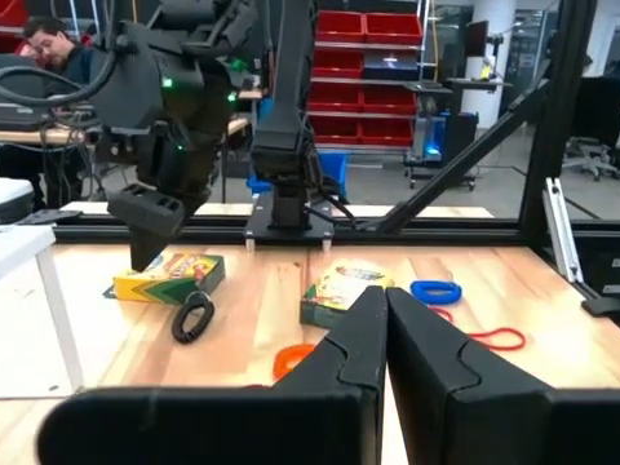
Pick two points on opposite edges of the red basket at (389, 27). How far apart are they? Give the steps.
Physical size ≈ 47.2 cm
Opposite edges: (364, 27), (421, 30)
Size in the image = √((421 − 364)² + (30 − 27)²) = 57 px
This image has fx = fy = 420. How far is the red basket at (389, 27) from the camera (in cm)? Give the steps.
Distance from the camera = focal length × physical size ÷ size in the image = 420 × 47.2 ÷ 57 = 347.8 cm
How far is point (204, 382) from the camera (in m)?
0.343
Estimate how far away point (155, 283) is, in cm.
44.6
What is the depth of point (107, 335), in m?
0.397
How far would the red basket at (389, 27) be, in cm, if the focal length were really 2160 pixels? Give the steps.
Distance from the camera = focal length × physical size ÷ size in the image = 2160 × 47.2 ÷ 57 = 1788.6 cm
